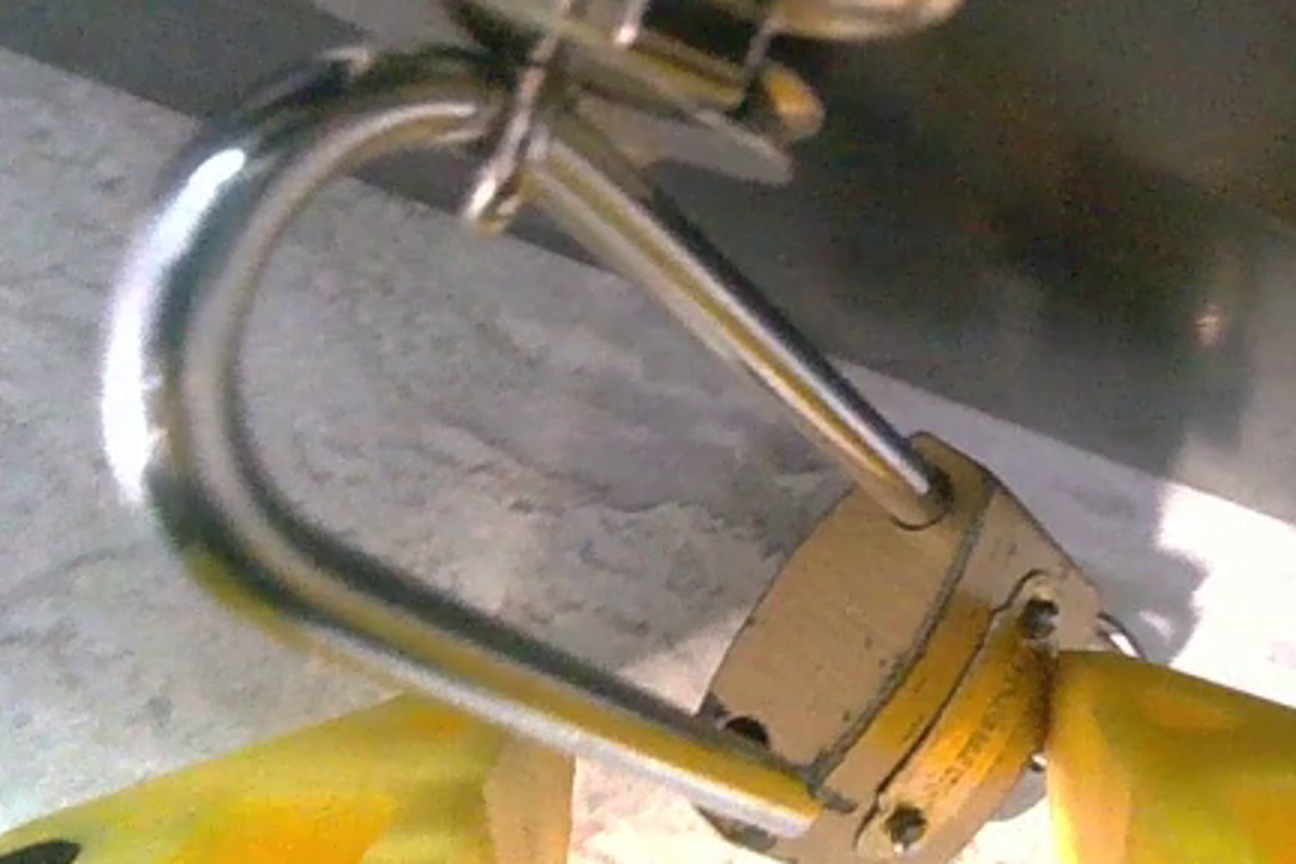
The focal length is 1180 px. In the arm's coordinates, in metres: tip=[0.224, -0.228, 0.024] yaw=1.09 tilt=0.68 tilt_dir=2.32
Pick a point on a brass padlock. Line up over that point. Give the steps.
Brass padlock: at (886, 667)
Where the gripper would land: (802, 723)
Gap right in the picture ≈ 0.003 m
Gap up in the picture ≈ 0.005 m
Picture right, in the arm's axes = (cos(yaw), sin(yaw)) = (cos(1.09), sin(1.09)) = (0.462, 0.887)
Picture up, in the arm's axes = (-sin(yaw), cos(yaw)) = (-0.887, 0.462)
Move = gap right × picture right + gap up × picture up = 0.003 × (0.462, 0.887) + 0.005 × (-0.887, 0.462) = (-0.003, 0.005) m
Target = tip + move = (0.224, -0.228) + (-0.003, 0.005) = (0.221, -0.223) m
Distance to move = √((-0.003)² + 0.005²) = 0.006 m
Lined up before the move (within 0.02 m)? 0.006 < 0.02, so yes
